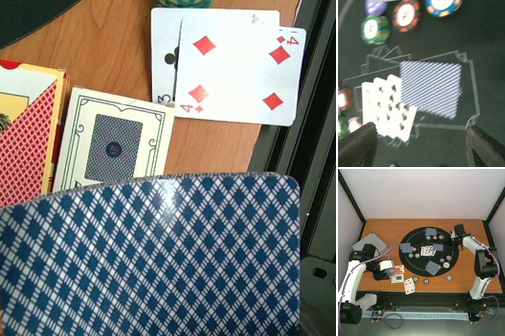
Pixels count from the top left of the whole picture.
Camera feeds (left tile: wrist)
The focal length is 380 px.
depth of the surface at (136,335) - 6.7 cm.
the surface at (196,178) to the surface at (136,335) straight line - 3.1 cm.
extra camera distance the surface at (270,160) compared to the surface at (155,204) - 20.7 cm.
the surface at (204,74) distance from viewpoint - 25.0 cm.
the surface at (77,304) camera range - 6.0 cm.
